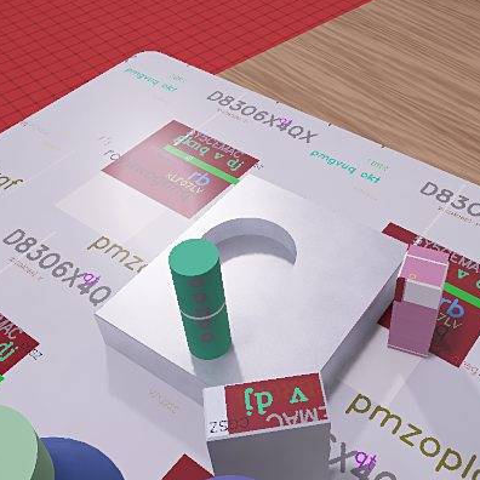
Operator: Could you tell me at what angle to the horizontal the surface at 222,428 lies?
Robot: 1 deg.
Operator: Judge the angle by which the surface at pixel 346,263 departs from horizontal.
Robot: 0 deg.
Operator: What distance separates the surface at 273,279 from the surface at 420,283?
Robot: 85 millimetres.
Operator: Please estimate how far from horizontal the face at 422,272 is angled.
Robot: 0 deg.
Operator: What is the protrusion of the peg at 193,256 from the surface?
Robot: 56 millimetres.
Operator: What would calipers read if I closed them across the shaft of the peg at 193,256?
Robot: 19 millimetres.
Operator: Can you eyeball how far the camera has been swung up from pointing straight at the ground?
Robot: 44 deg.
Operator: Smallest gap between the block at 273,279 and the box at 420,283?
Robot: 6 millimetres.
